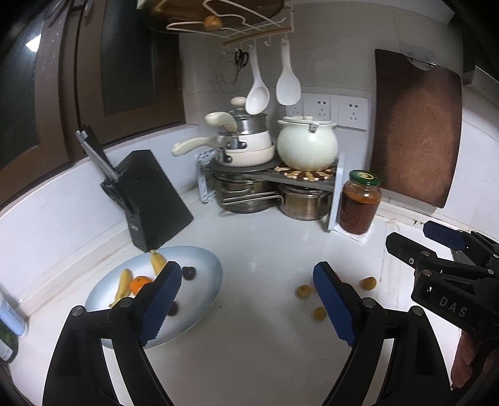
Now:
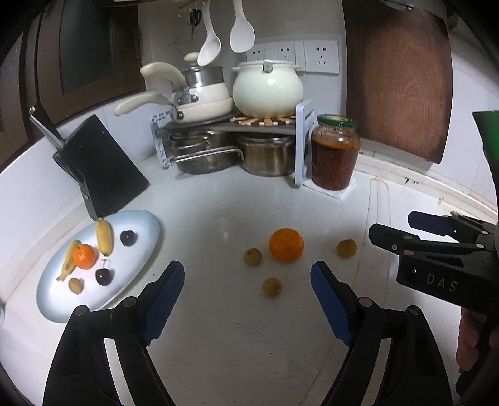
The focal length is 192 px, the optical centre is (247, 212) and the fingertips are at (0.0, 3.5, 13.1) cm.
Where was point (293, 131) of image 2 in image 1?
[330, 187]
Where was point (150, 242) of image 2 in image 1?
[212, 279]
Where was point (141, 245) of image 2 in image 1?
[203, 281]
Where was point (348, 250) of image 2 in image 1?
[370, 284]
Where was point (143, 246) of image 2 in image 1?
[206, 283]
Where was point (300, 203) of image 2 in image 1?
[332, 246]
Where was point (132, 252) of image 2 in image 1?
[195, 287]
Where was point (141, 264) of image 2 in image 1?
[205, 300]
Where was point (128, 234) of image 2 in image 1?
[189, 270]
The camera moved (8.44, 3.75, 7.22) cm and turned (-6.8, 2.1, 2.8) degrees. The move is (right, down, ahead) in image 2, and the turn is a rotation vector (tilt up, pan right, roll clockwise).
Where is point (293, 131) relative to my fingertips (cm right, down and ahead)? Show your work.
Same point in image 1: (330, 187)
Lens distortion: too large to triangulate
Depth by eye ≈ 31.4 cm
Right of the camera ≈ 8.2 cm
Down from the camera ≈ -14.4 cm
Offset = (right, down, depth) − fingertips = (8.2, -14.4, 31.4) − (0.0, 3.5, 13.1) = (8.2, -17.9, 18.3) cm
Is that point where the fingertips would close? no
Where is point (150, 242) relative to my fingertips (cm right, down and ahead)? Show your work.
Same point in image 1: (212, 279)
Lens distortion: too large to triangulate
Depth by eye ≈ 27.8 cm
Right of the camera ≈ -15.5 cm
Down from the camera ≈ 4.8 cm
Offset = (right, down, depth) − fingertips = (-15.5, 4.8, 27.8) − (0.0, 3.5, 13.1) = (-15.5, 1.3, 14.7) cm
Is that point where the fingertips would close? no
